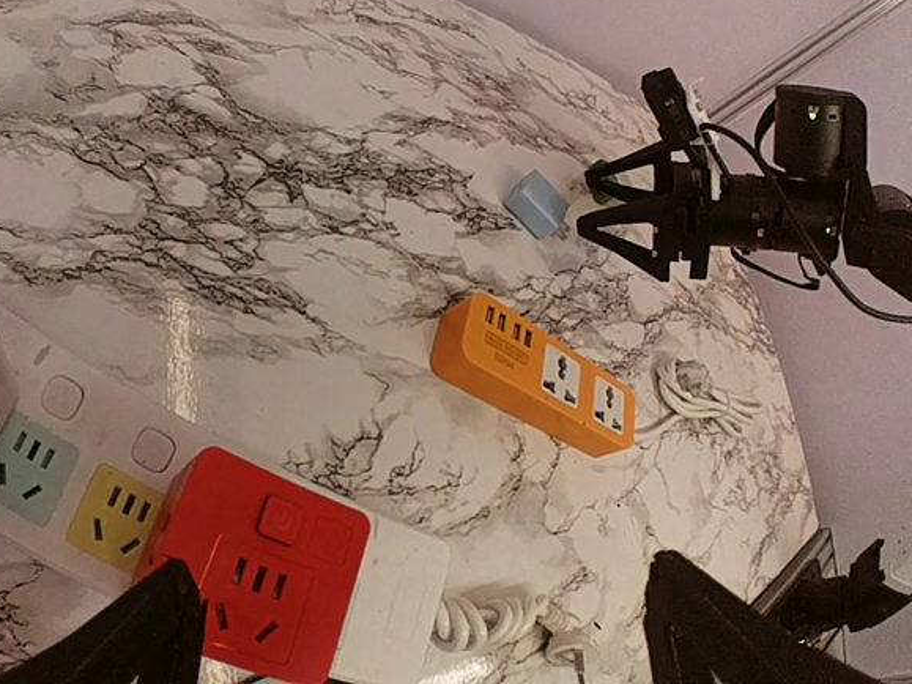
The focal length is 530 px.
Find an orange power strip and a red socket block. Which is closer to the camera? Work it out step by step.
Orange power strip: pixel (490, 352), depth ≈ 30.3 cm
Red socket block: pixel (273, 550), depth ≈ 14.0 cm
Depths: 14.0 < 30.3
Closer: red socket block
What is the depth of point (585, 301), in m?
0.431
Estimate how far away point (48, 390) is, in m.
0.168
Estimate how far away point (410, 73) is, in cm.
42.5
